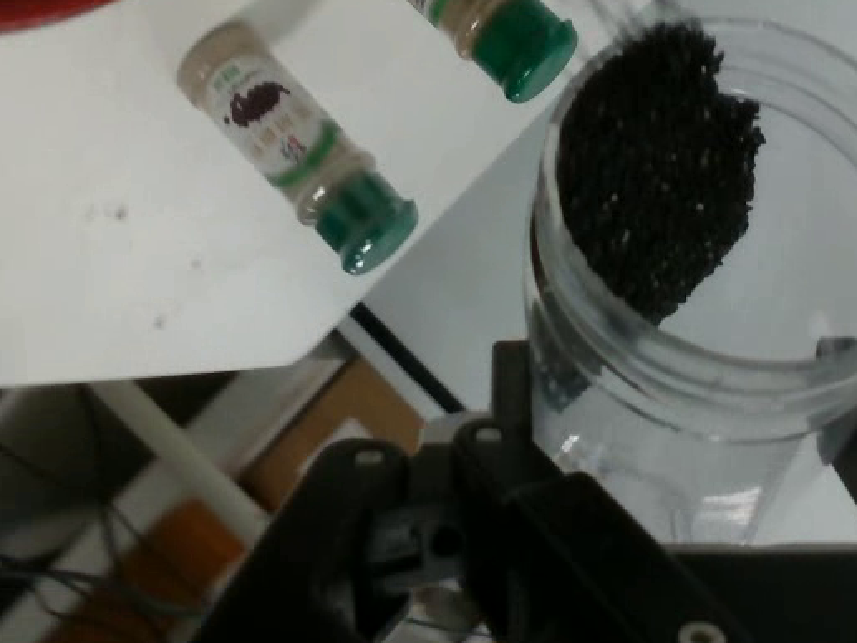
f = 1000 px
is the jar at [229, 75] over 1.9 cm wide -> yep
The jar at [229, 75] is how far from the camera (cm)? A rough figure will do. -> 38 cm
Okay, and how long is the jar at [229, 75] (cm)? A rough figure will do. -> 11 cm
